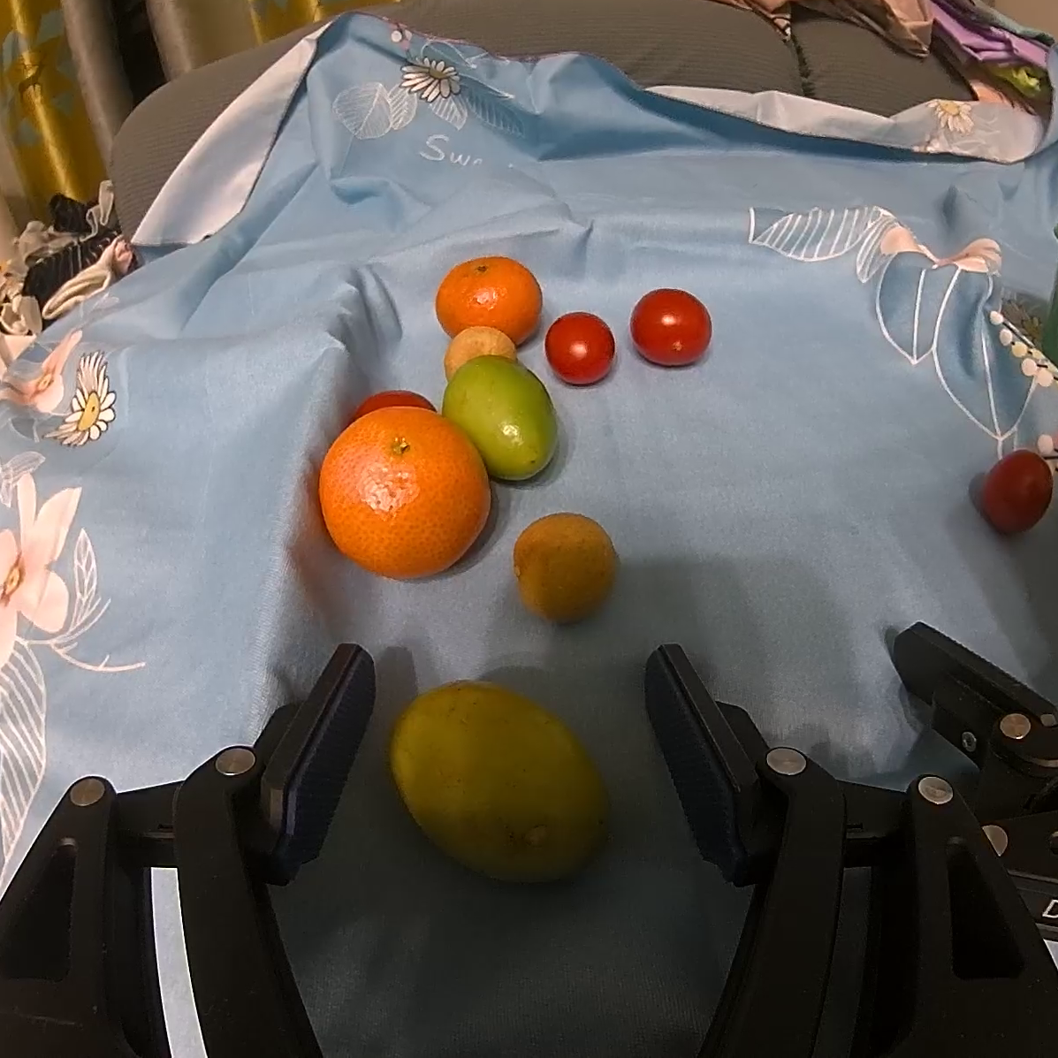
Treating the picture as a map oriented with south at the top, which is further south: the yellow-green fruit at (492, 776) or the red tomato at (669, 317)?
A. the yellow-green fruit
B. the red tomato
Answer:
B
A rope from the camera is just long enough to reach the orange fruit at (404, 485). Would it reach the yellow-green fruit at (492, 776) too?
A. no
B. yes
Answer:
B
A guess about which side of the red tomato at (669, 317) the orange fruit at (404, 485) is on turned out incorrect. Which side was guessed, left or right?
A. left
B. right
Answer:
B
Suppose the robot is aiming for the red tomato at (669, 317) but is positioned above the orange fruit at (404, 485) by mistake. To fix this, should it move right or left?
A. right
B. left
Answer:
A
